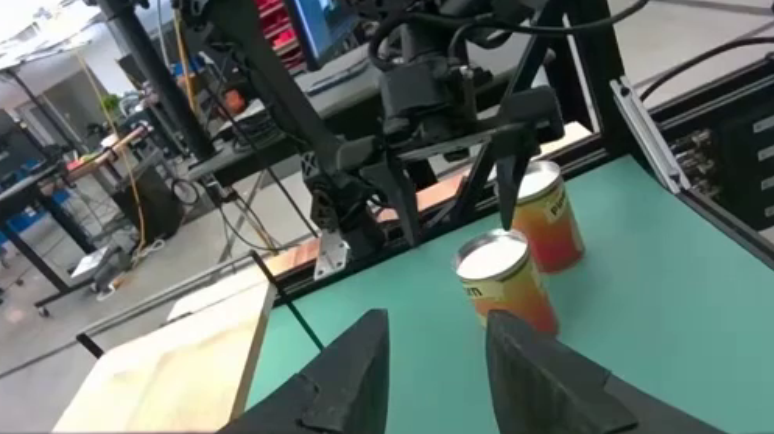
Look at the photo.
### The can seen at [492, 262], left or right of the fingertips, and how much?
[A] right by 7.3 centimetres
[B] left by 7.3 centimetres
A

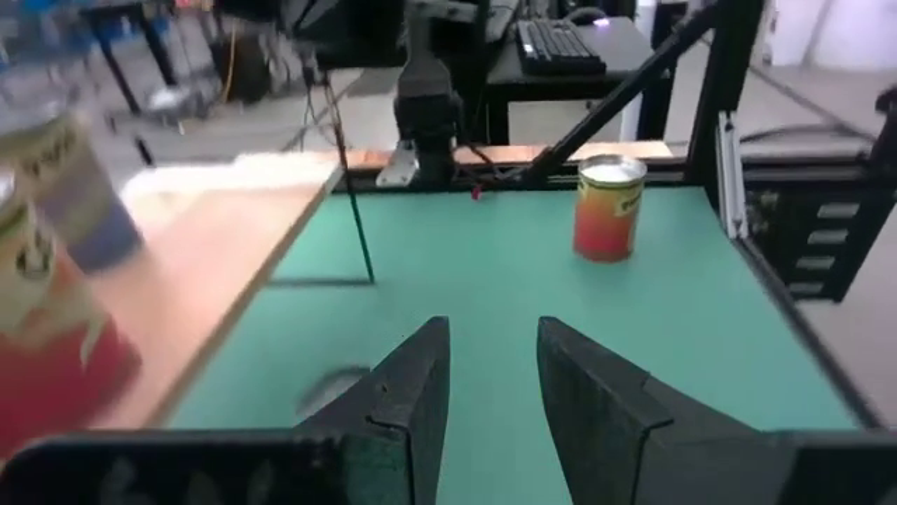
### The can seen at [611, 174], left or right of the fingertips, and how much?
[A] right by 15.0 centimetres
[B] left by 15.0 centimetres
A

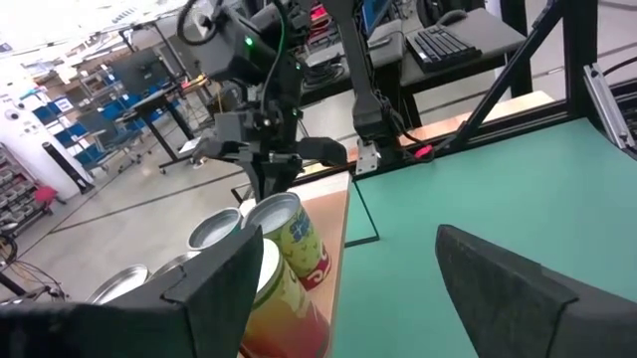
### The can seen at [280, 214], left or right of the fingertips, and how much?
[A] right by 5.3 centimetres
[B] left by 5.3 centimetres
B

